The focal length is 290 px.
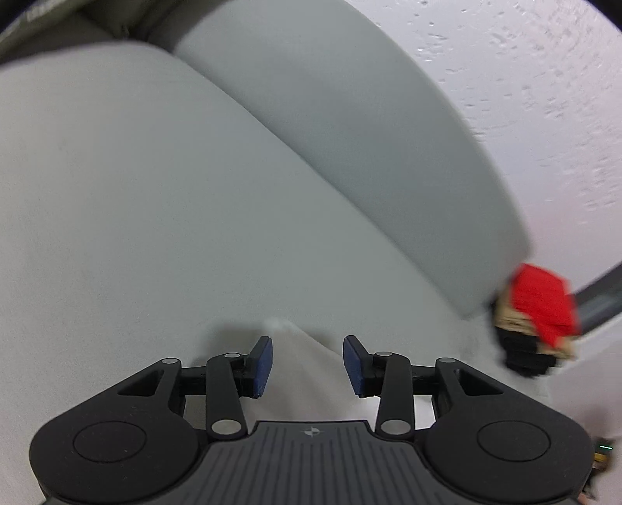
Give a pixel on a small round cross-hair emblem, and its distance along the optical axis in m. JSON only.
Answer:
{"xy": [311, 432], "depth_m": 0.059}

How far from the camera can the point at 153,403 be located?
63 mm

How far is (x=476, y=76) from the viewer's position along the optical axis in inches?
16.93

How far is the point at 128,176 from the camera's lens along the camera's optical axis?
20.4 cm

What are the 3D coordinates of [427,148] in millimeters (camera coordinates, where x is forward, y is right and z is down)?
(433, 186, -213)

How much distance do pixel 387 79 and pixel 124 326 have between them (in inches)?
19.00

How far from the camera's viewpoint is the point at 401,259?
0.50 meters

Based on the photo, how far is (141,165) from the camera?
8.62 inches

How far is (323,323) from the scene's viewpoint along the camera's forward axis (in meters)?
0.28

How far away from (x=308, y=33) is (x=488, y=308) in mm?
642

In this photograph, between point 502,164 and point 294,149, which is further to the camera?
point 502,164

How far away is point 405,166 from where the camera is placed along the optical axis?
0.45 m

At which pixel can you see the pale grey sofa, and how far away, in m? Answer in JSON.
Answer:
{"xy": [136, 213], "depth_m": 0.196}

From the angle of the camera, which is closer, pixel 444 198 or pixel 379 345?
pixel 379 345

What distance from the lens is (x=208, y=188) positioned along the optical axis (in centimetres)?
26.7

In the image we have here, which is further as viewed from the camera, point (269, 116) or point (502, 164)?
point (502, 164)

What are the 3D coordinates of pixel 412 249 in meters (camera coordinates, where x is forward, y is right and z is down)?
(0.524, 0.178, -0.045)

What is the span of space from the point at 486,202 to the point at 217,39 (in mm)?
565

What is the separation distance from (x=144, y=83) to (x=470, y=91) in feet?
1.96
